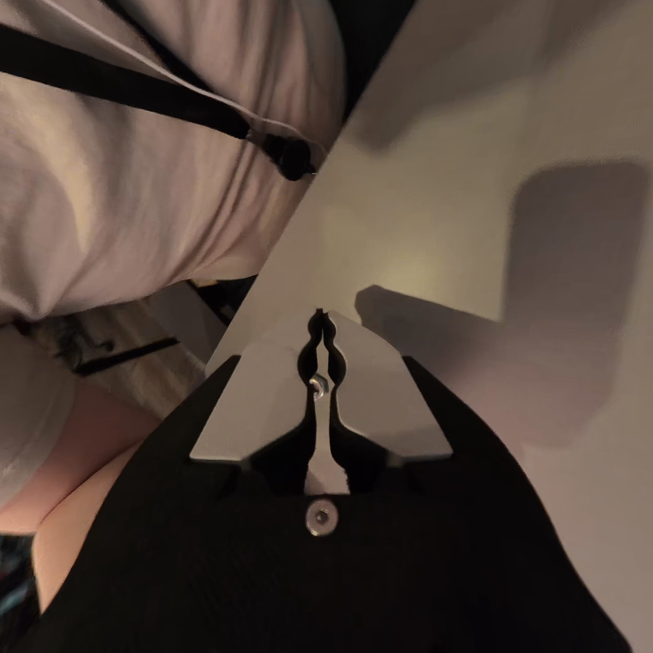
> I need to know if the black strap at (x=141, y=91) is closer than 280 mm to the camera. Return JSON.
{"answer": true}
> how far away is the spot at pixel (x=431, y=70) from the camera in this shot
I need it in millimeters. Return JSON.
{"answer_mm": 139}
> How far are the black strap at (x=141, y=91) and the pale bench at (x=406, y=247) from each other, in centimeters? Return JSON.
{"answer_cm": 15.8}
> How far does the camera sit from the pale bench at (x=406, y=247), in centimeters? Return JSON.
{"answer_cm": 16.2}
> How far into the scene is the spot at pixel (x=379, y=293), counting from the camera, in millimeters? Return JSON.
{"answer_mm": 174}
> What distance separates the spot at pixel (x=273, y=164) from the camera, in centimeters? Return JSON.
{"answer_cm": 22.7}
